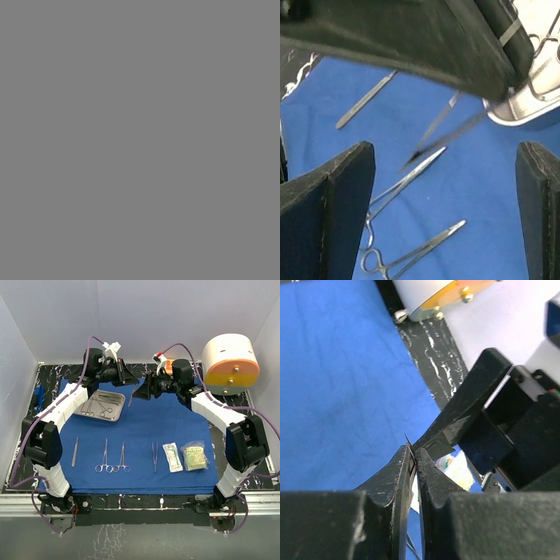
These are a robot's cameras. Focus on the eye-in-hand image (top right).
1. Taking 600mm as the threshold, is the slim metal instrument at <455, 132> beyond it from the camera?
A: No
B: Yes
A
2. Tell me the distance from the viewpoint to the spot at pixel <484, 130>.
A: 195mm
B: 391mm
B
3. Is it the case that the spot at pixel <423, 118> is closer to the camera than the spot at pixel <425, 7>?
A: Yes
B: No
B
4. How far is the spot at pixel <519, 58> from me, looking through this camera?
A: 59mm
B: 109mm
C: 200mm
B
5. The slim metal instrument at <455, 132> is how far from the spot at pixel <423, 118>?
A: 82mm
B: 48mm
B
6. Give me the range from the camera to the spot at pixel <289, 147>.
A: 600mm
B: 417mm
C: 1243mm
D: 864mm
A
